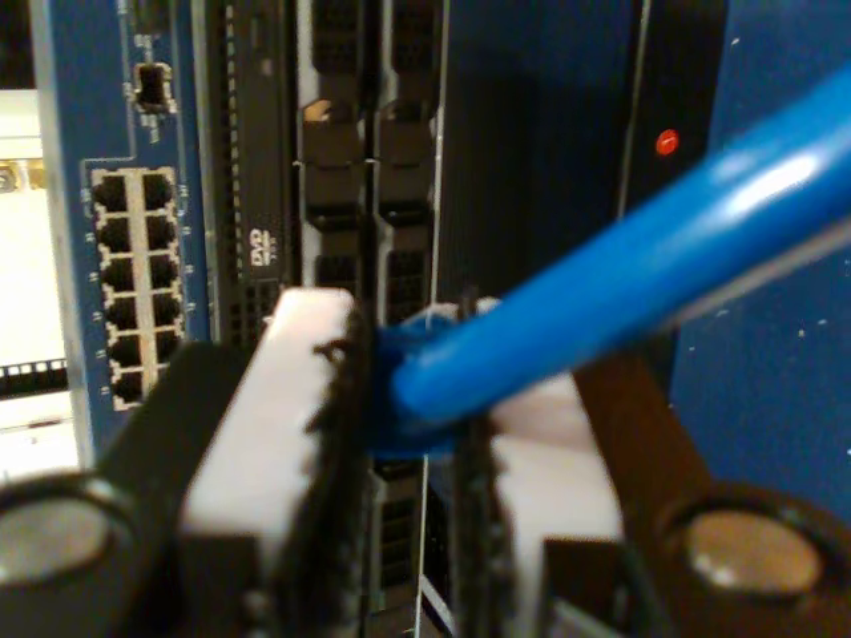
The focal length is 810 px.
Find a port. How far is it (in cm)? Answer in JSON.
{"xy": [154, 73], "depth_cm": 26.5}
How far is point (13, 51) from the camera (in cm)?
229.6
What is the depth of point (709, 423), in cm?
39.7
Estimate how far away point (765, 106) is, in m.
0.35
